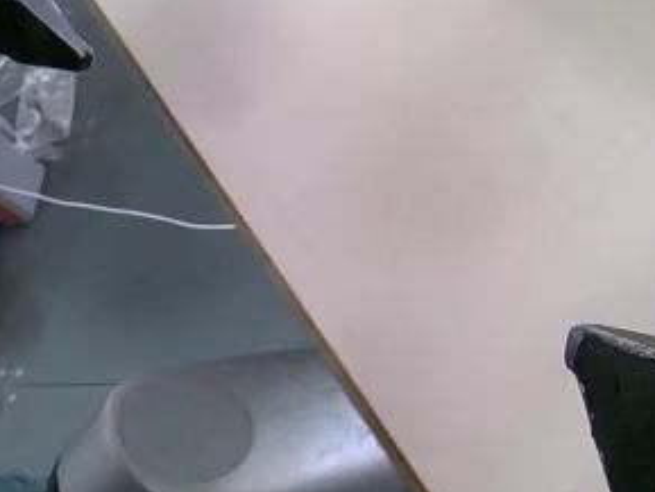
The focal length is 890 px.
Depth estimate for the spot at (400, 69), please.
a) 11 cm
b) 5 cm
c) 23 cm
c
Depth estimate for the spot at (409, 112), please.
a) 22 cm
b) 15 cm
a
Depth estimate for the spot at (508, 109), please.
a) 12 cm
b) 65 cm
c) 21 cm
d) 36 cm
c
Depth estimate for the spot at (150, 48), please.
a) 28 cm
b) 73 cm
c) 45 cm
a
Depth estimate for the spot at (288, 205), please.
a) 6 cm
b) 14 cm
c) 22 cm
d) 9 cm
c
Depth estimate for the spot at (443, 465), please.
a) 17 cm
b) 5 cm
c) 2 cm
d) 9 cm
a
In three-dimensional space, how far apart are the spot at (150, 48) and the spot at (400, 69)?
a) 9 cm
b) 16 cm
a
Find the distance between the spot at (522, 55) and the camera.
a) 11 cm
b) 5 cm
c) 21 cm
c
